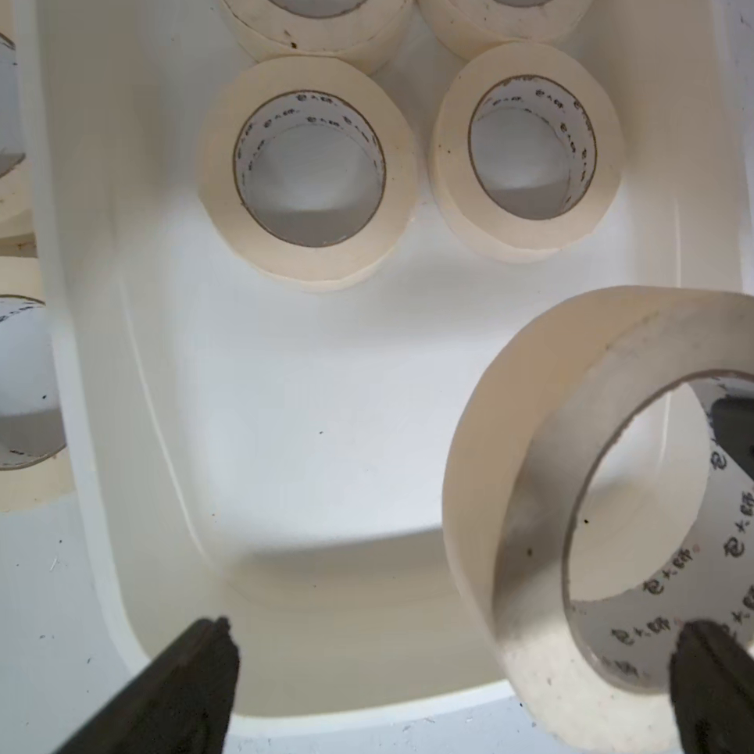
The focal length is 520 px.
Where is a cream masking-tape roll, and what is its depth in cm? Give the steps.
Position in the image: (518, 223)
Edge pixels: (475, 59), (571, 243)
Apparent span = sqrt((571 - 475)**2 + (243 - 59)**2) = 208 px
True span ~ 11.4 cm
Distance = focal length * true span / apparent span = 520 * 11.4 / 208 = 28.5 cm
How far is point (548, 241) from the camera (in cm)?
30.8
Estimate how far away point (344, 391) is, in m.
0.318
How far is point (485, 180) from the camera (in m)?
0.338
